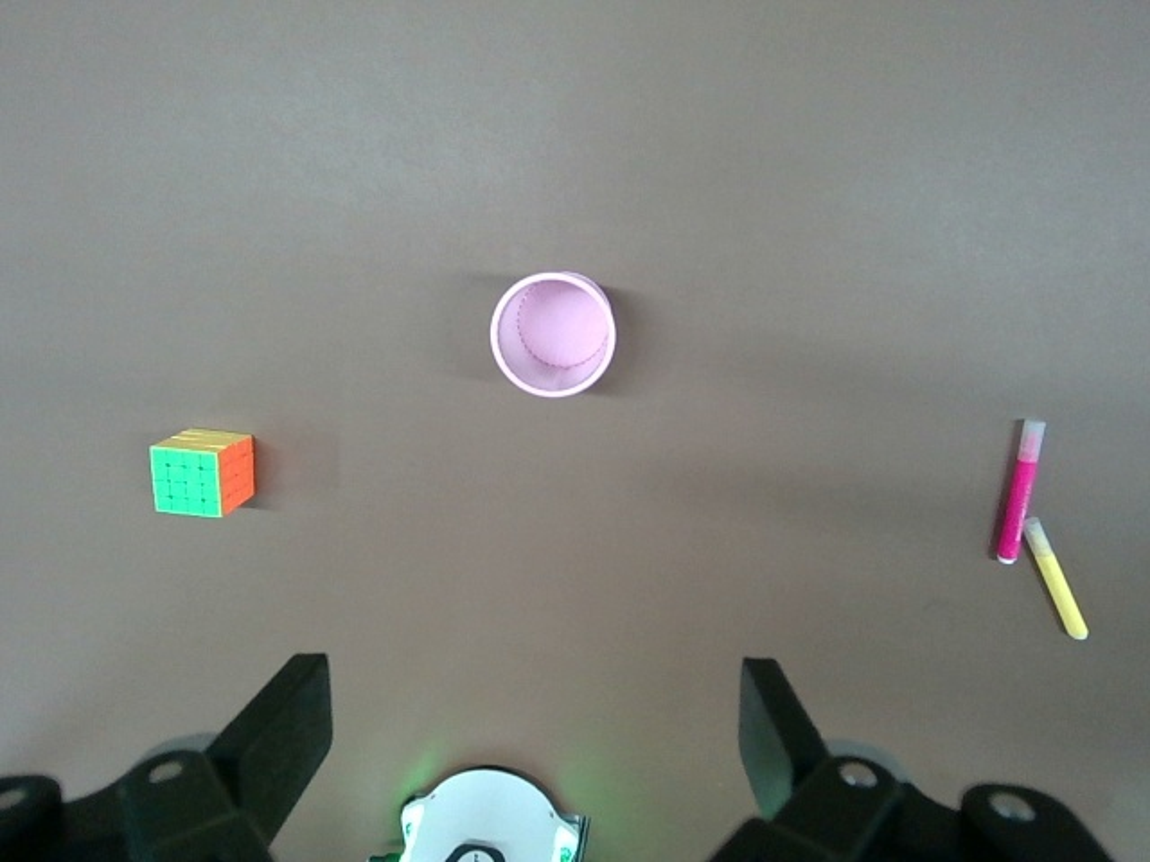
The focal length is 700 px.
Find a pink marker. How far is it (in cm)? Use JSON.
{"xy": [1032, 430], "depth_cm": 59.4}
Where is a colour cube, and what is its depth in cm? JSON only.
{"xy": [202, 467], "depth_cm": 59.2}
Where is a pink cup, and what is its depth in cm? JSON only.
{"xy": [552, 324], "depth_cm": 59.1}
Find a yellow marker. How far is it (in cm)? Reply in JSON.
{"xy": [1035, 537], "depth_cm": 61.8}
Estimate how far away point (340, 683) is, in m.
0.708
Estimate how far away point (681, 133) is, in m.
0.551
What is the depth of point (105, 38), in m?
0.558
